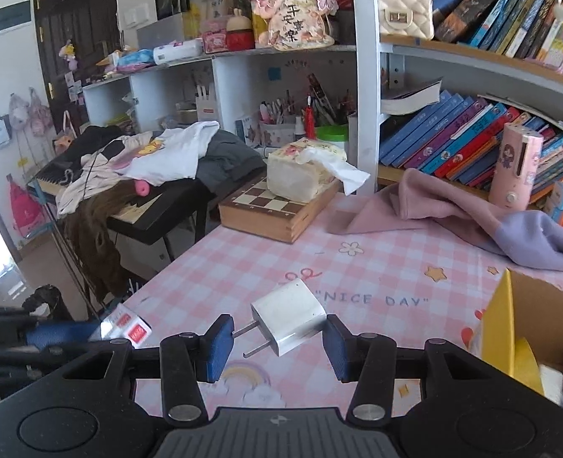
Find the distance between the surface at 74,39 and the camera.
roughly 131.3 cm
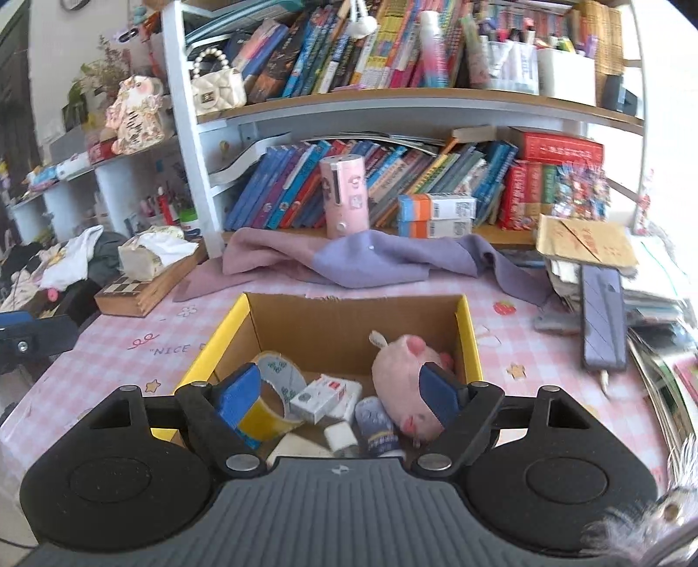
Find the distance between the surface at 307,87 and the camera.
roughly 56.5 cm
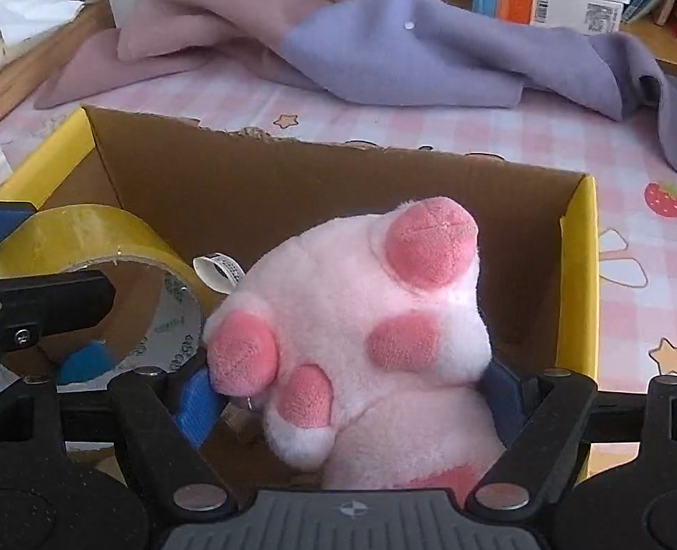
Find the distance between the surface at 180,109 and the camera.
roughly 43.3 cm
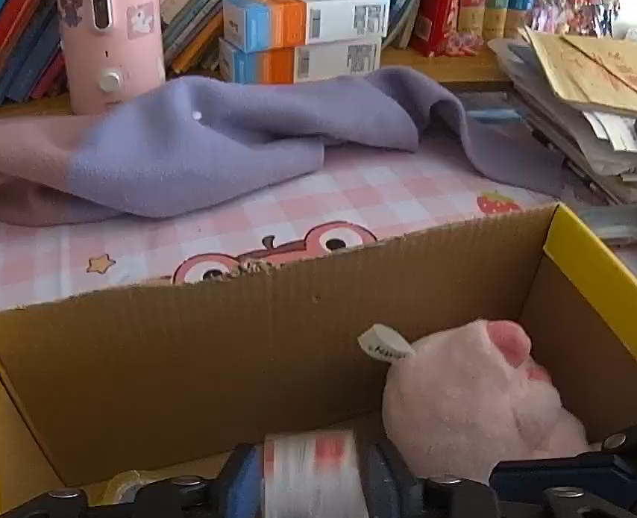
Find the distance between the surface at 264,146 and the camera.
roughly 42.1 cm
